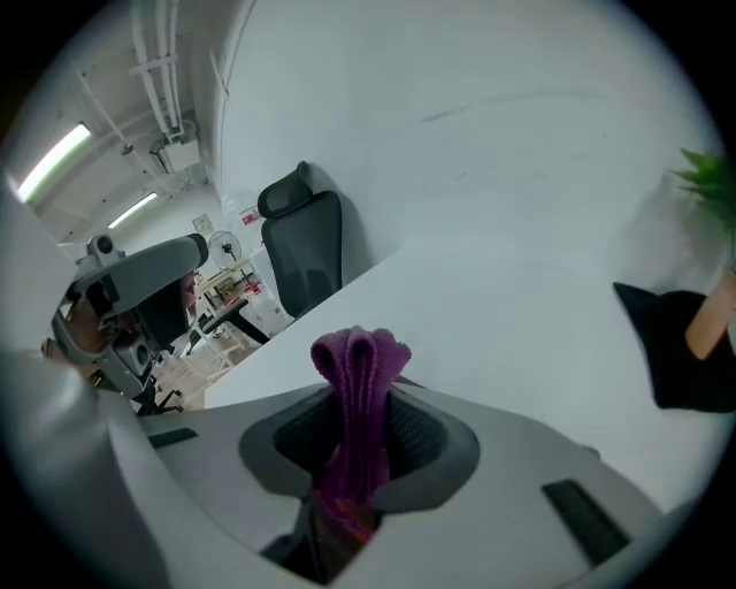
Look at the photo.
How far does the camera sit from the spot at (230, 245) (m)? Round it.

2.85

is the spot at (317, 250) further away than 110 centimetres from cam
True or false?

false

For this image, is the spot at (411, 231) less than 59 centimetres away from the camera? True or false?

true

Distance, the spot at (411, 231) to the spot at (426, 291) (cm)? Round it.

22

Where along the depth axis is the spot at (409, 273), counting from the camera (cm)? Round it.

37

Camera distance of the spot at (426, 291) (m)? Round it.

0.30

